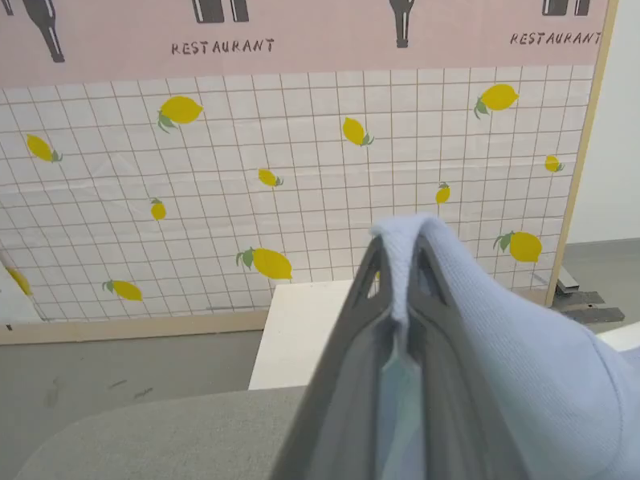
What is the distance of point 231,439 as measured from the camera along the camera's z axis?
0.402m

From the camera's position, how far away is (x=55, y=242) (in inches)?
35.50

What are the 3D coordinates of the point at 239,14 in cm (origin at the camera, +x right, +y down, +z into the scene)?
(-13.1, -36.9, 64.1)

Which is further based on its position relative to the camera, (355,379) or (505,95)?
(505,95)

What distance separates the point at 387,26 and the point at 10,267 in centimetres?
94.0

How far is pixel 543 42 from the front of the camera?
2.053 feet

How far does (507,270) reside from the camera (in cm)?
88.9

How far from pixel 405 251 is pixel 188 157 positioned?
761mm

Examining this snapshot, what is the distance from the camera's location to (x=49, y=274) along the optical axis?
0.950m

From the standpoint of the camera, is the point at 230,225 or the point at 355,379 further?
the point at 230,225

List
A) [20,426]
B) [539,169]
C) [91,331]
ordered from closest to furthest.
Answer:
[539,169] < [20,426] < [91,331]

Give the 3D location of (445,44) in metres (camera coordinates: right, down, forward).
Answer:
(0.217, -0.345, 0.643)

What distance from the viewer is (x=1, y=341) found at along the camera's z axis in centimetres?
107.6

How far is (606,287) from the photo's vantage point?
0.973 metres

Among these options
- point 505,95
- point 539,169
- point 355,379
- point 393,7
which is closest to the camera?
point 355,379

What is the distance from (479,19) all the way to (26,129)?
83.2 cm

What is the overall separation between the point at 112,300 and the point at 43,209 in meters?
0.249

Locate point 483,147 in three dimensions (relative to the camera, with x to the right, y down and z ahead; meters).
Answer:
(0.326, -0.187, 0.735)

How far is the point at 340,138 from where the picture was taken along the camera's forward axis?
744mm

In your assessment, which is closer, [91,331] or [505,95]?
[505,95]

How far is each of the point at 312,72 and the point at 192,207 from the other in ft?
1.208

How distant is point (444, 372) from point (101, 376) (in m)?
1.076

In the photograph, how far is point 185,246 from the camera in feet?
2.932
